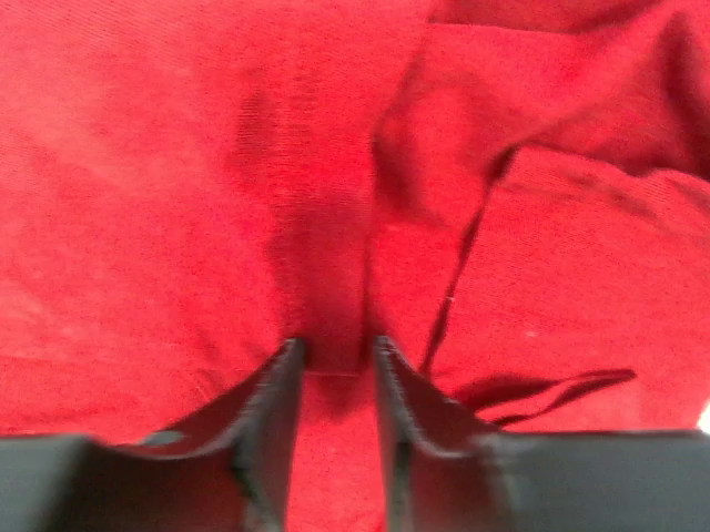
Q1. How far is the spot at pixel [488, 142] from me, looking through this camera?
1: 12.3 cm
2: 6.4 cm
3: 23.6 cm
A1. 1

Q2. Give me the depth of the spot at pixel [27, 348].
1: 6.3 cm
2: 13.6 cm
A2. 2

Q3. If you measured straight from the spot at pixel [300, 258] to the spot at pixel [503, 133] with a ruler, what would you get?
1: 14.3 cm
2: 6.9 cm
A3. 2

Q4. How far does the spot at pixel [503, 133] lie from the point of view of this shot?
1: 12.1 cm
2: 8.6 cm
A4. 1

